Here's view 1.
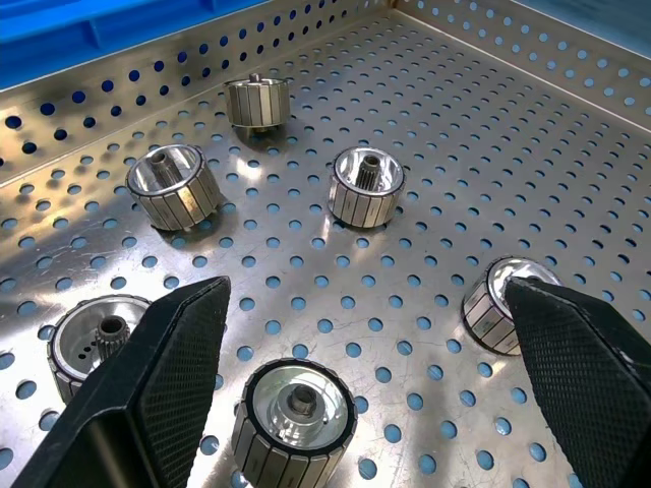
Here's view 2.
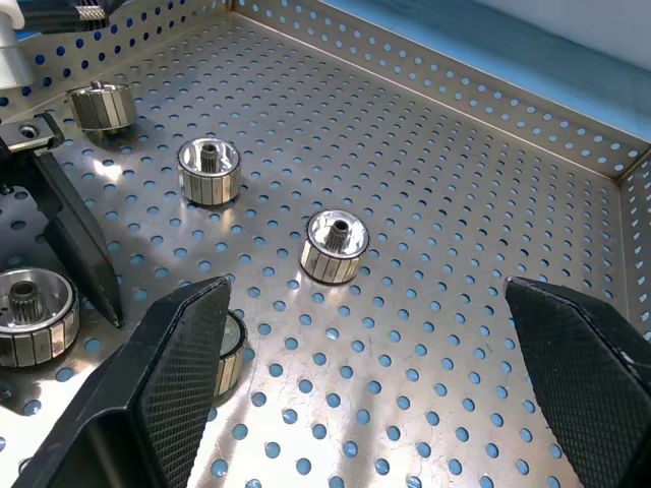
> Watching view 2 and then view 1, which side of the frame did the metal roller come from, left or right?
right
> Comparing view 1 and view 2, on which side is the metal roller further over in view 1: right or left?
left
